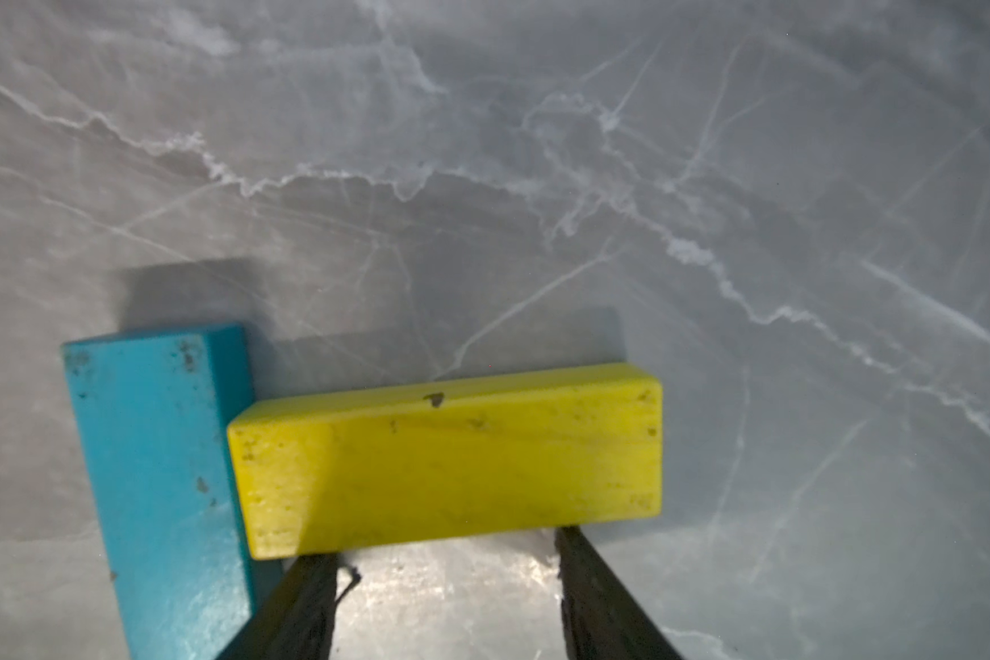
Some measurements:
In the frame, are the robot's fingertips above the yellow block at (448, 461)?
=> no
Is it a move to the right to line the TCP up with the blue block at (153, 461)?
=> no
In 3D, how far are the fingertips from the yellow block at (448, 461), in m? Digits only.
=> 0.029
